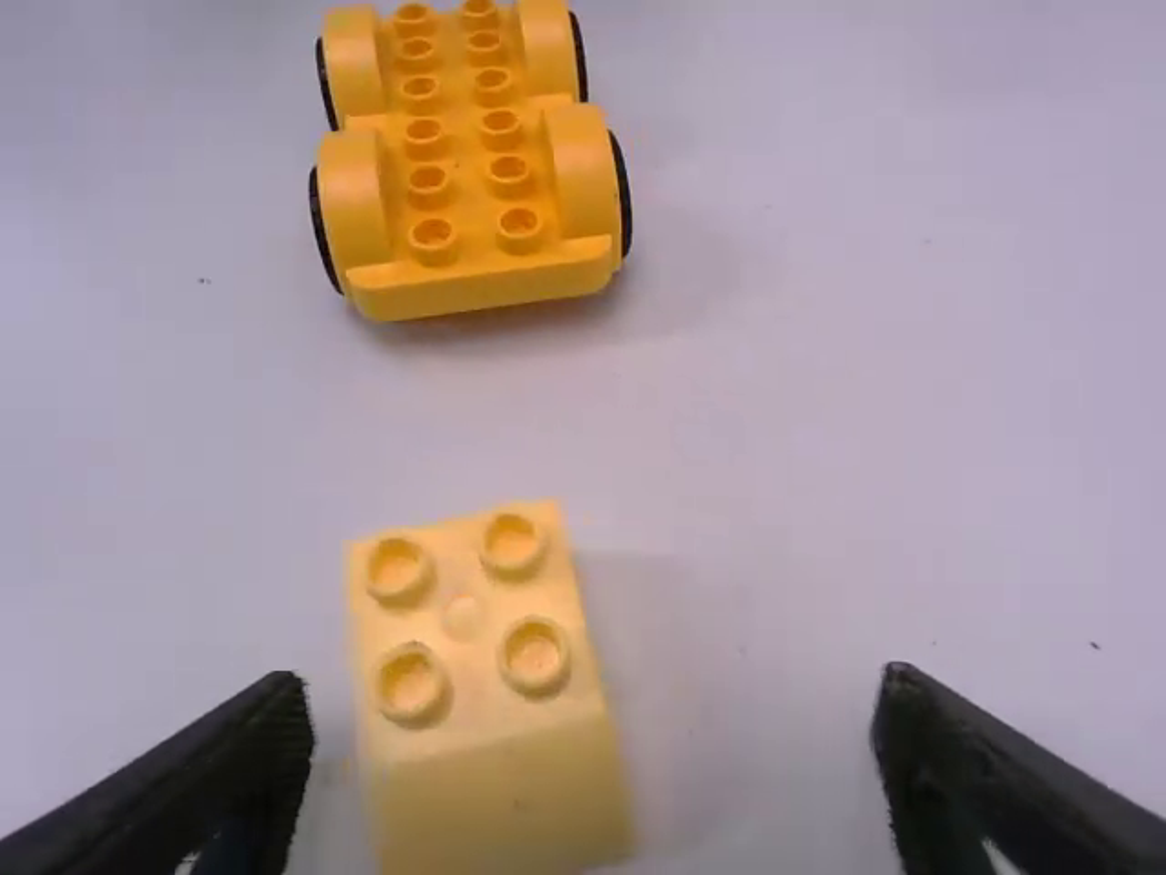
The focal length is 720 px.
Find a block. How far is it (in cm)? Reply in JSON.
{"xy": [478, 684], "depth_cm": 9.0}
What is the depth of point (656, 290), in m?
0.16
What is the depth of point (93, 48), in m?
0.21
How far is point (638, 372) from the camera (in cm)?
14.5
